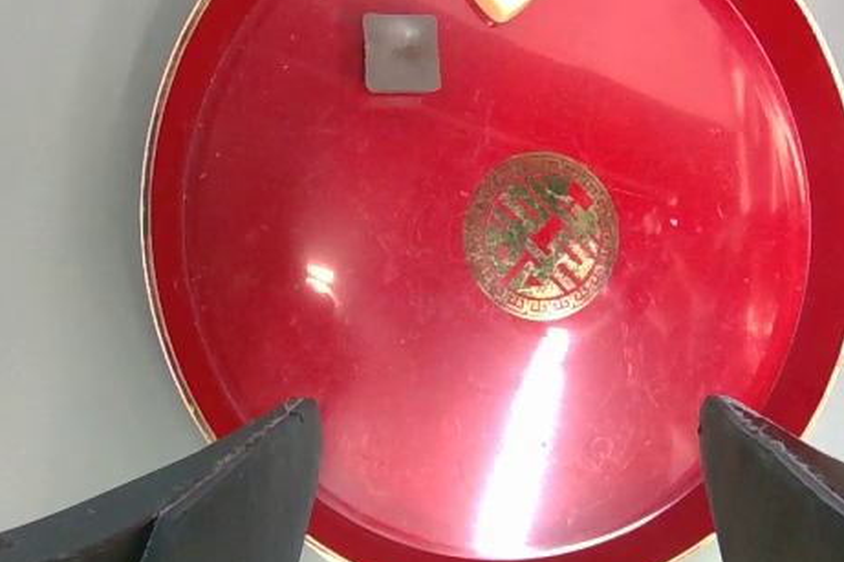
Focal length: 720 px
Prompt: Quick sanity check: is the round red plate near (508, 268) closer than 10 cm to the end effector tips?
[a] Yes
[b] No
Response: [b] No

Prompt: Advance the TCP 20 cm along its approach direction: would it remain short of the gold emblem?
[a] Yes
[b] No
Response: [b] No

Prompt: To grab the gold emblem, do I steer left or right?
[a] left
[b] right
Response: [b] right

